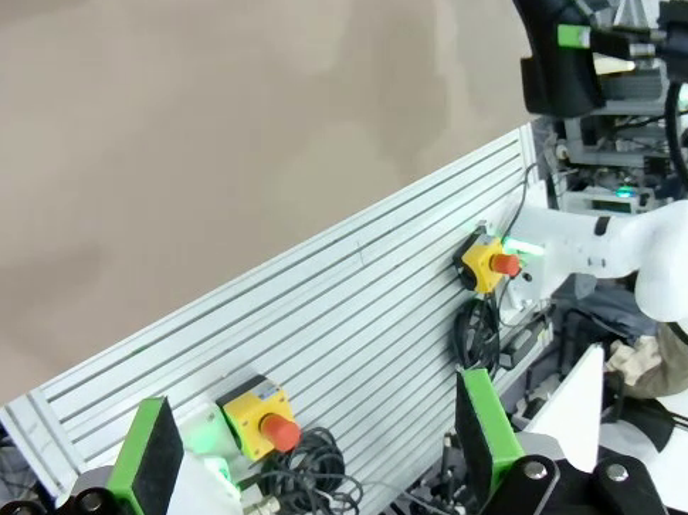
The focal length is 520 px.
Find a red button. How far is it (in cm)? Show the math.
Pixel: (275, 427)
Endpoints: (260, 423), (298, 442)
Span in the image = √((298 - 260)² + (442 - 423)²) = 42 px
Real span ≈ 5.2 cm
Depth = focal length × real span / span in the image = 520 × 5.2 / 42 = 64.4 cm
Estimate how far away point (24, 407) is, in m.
0.489
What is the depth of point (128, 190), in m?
0.398
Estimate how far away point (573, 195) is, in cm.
265.3
